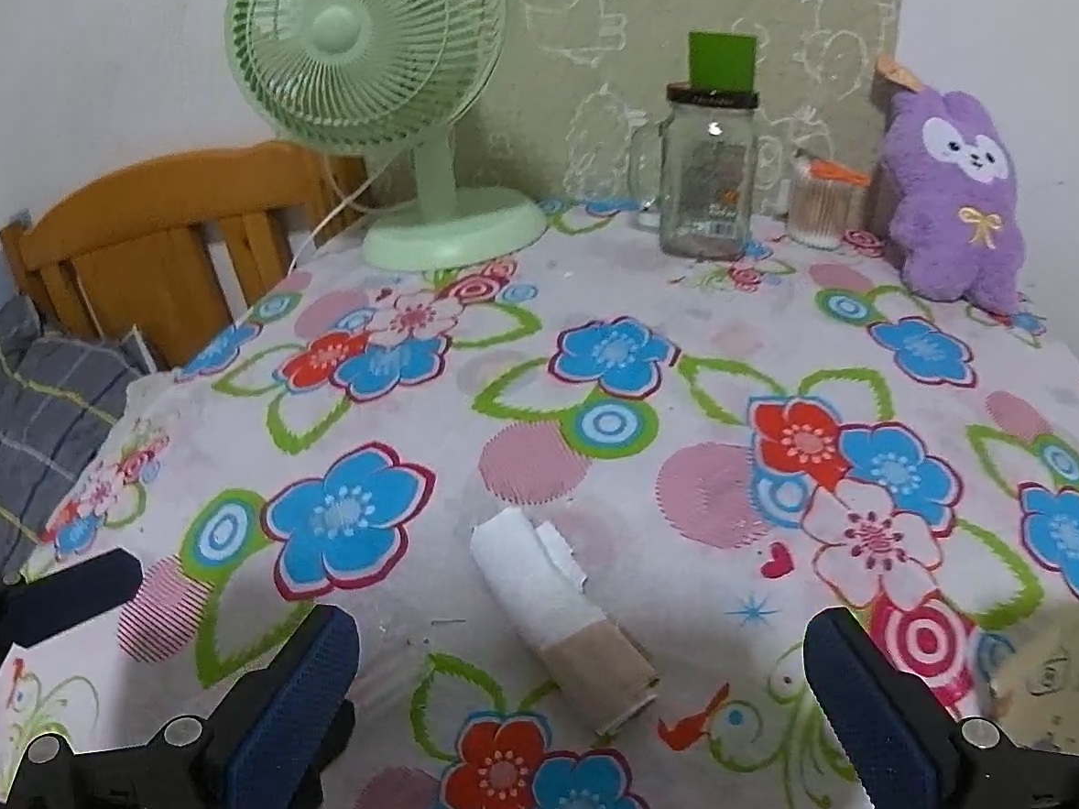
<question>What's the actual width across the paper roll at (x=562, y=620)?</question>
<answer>About 2.7 centimeters across.</answer>
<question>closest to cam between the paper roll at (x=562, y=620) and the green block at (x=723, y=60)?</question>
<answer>The paper roll is closer to the camera.</answer>
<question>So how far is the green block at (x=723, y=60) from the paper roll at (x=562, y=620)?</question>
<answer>Approximately 38.2 centimeters.</answer>
